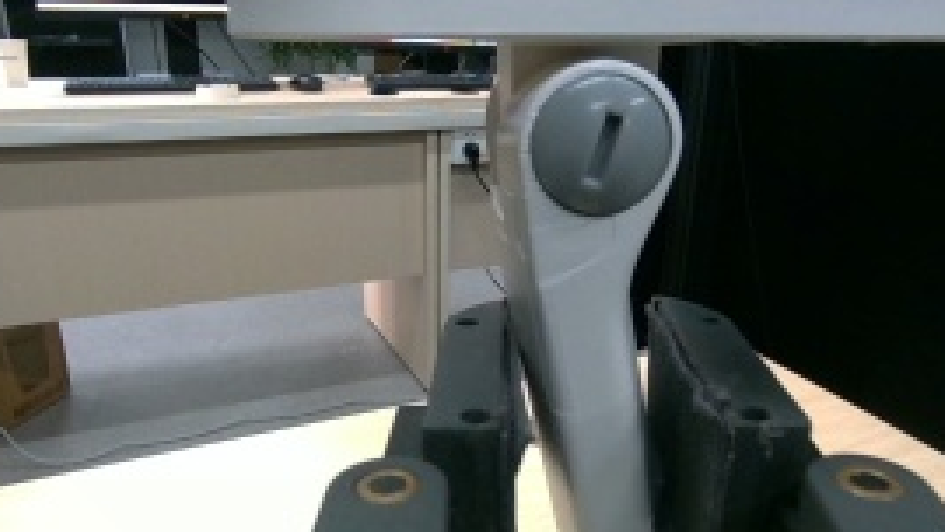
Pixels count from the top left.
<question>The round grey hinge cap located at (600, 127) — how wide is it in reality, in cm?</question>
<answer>I'd say 1.4cm.</answer>
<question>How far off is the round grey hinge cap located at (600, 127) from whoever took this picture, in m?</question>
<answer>0.073m or so.</answer>
